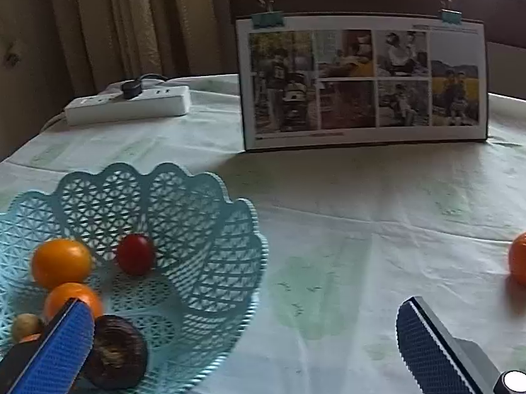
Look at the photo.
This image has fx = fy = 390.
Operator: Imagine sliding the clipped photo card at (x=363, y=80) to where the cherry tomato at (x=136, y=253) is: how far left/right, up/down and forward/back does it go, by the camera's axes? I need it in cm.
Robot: 20.2 cm to the left, 16.3 cm down and 12.7 cm back.
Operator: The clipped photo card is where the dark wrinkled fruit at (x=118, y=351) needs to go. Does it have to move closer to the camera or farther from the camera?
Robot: Farther.
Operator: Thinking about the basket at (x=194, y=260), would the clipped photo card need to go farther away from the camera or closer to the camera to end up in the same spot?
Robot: Closer.
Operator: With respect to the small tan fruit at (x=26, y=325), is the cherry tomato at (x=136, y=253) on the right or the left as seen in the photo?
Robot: Right.
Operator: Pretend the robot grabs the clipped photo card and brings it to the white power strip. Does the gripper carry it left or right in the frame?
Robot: Left.
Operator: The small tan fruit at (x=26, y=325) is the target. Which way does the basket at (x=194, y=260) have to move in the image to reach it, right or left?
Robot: Left.
